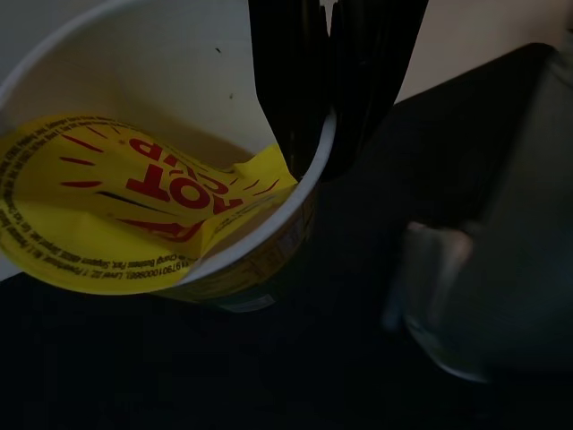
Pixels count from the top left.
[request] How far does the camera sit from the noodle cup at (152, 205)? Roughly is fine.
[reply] 10 cm
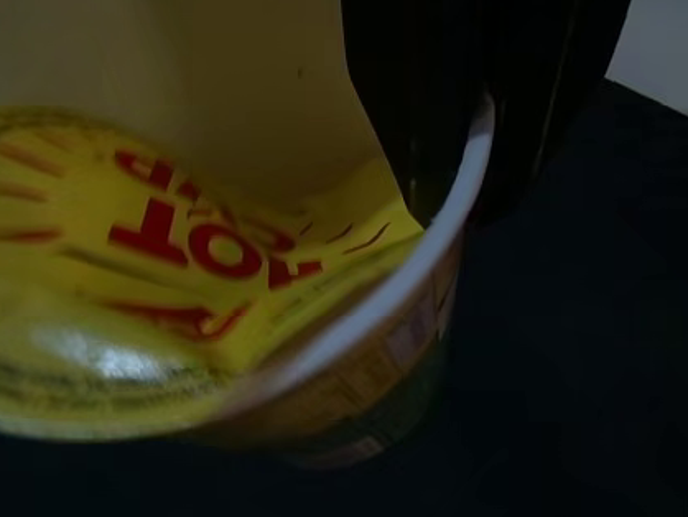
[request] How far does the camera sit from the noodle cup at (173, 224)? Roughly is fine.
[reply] 11 cm
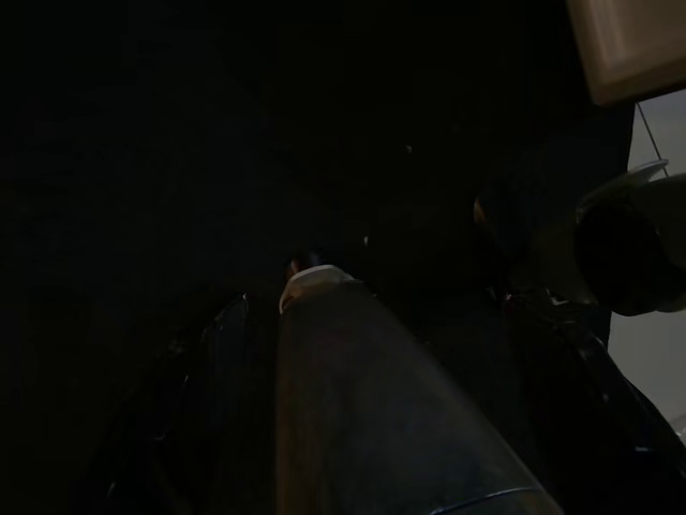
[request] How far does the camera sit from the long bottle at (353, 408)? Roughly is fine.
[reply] 11 cm
